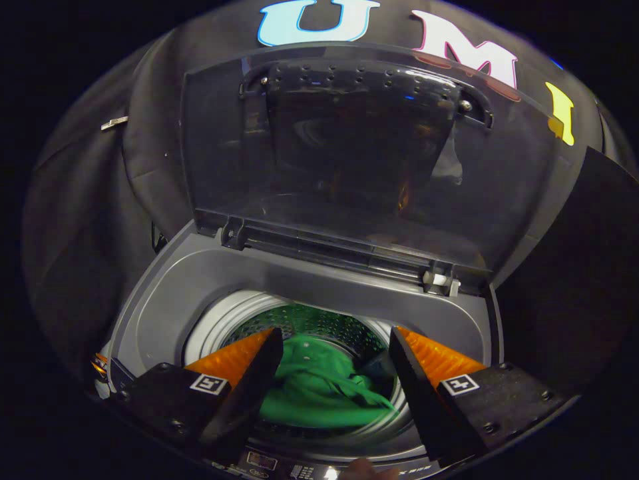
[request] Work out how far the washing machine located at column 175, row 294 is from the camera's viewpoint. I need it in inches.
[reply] 7.8 inches.
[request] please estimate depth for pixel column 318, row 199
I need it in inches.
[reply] 8.0 inches.
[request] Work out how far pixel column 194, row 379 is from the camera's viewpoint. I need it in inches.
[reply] 2.5 inches.
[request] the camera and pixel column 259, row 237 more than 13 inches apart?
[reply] No.
